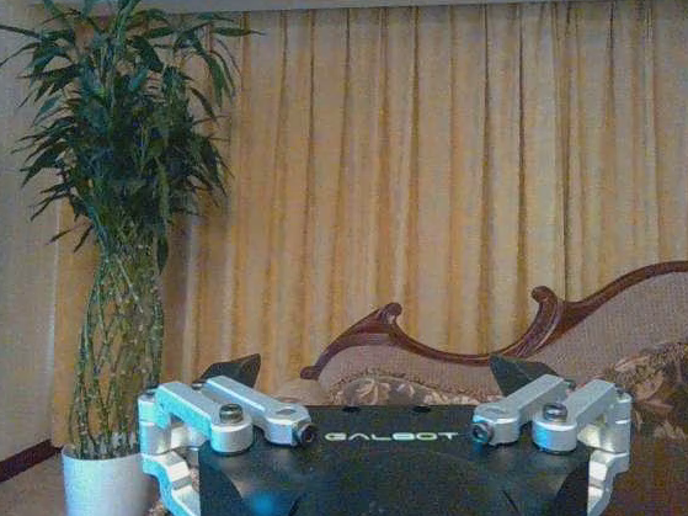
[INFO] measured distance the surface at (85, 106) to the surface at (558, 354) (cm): 192
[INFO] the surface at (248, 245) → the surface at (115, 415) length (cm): 99
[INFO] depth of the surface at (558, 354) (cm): 174
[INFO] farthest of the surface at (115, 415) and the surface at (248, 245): surface at (248, 245)
